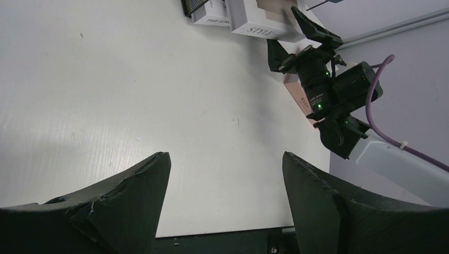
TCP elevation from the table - 9.5 inches.
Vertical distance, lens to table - 13.9 inches.
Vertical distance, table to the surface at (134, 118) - 0.0 inches.
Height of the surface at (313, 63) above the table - 5.9 inches.
